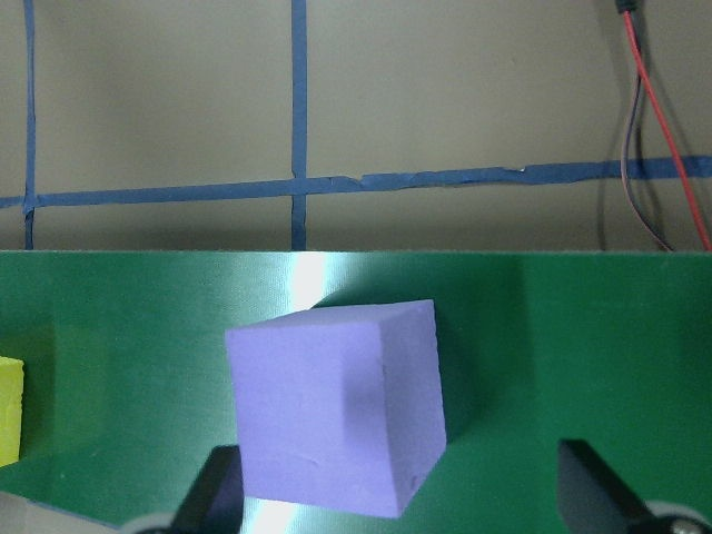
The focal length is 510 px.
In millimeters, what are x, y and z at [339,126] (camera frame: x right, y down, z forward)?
(-12, -83, 304)

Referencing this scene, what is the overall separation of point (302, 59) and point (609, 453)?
26.4 cm

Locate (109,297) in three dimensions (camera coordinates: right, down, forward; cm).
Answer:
(-13.8, 1.7, 28.2)

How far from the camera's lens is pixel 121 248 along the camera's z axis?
0.373 metres

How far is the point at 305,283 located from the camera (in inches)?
9.34

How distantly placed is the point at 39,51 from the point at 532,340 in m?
0.429

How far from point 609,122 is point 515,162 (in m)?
0.047

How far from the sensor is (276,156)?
0.321 metres

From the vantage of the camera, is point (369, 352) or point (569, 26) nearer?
point (369, 352)

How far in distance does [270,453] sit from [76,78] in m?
0.347

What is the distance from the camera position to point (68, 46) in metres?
0.391

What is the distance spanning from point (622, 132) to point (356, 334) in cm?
17.4

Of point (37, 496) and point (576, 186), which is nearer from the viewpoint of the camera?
point (576, 186)

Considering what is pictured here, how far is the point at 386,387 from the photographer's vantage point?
165mm

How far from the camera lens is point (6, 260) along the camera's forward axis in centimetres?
31.1

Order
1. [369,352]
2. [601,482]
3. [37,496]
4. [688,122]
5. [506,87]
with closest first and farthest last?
1. [601,482]
2. [369,352]
3. [688,122]
4. [506,87]
5. [37,496]

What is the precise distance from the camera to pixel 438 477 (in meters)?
0.213

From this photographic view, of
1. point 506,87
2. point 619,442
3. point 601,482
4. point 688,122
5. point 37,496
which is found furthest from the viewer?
point 37,496

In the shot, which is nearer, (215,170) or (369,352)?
(369,352)

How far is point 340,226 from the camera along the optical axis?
1.001 ft

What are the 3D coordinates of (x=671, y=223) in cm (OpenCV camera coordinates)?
(14.5, -2.0, 24.0)

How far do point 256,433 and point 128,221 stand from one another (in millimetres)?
246

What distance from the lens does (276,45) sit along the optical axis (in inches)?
12.61
